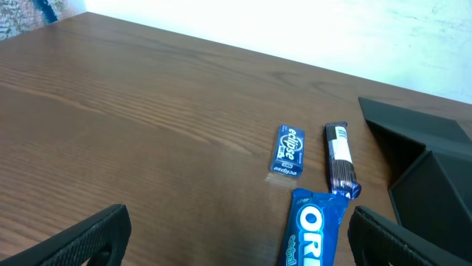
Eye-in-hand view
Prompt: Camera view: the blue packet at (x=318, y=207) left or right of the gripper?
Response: Right.

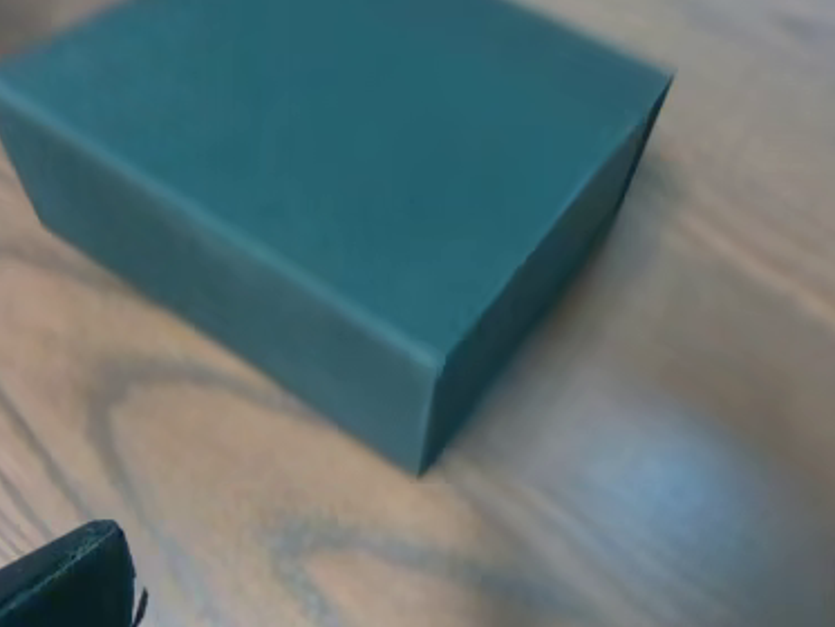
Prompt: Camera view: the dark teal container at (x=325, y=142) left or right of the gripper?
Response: Left.

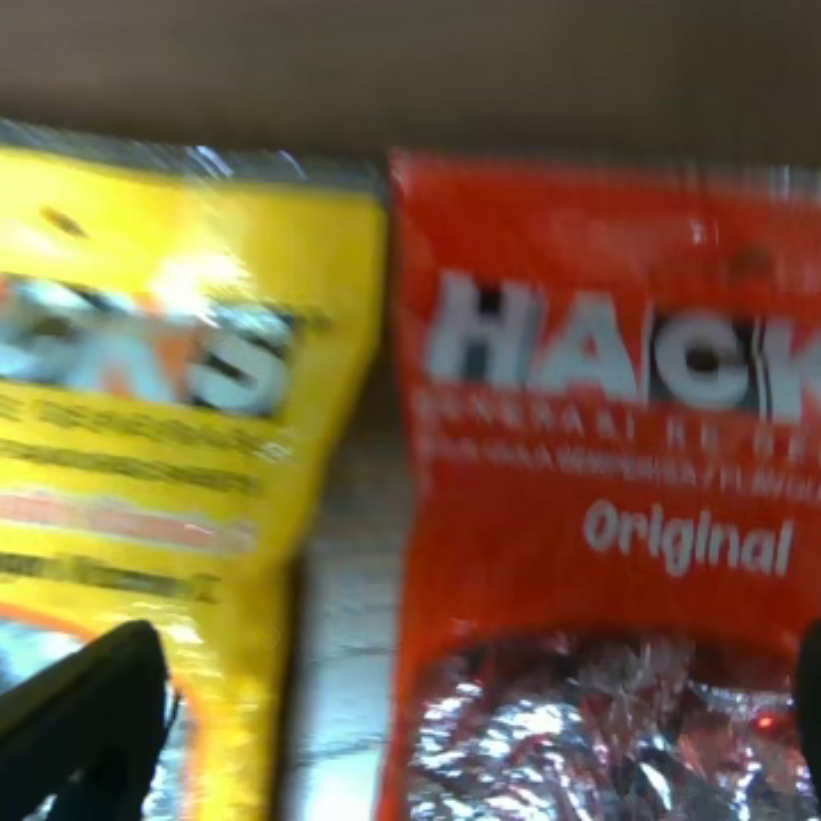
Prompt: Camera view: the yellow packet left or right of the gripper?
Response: Left.

